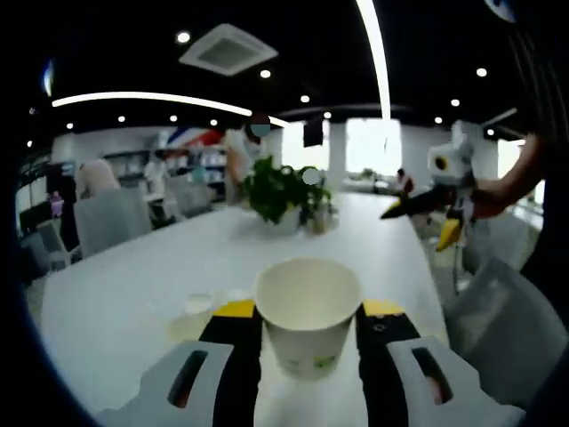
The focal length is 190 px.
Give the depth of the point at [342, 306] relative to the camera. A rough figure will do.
Around 0.1 m.
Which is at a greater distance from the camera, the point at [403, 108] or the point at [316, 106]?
The point at [316, 106].
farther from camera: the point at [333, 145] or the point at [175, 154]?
The point at [333, 145].
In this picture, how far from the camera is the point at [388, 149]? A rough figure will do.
Around 4.6 m.
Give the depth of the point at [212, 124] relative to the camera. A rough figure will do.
Around 4.9 m.
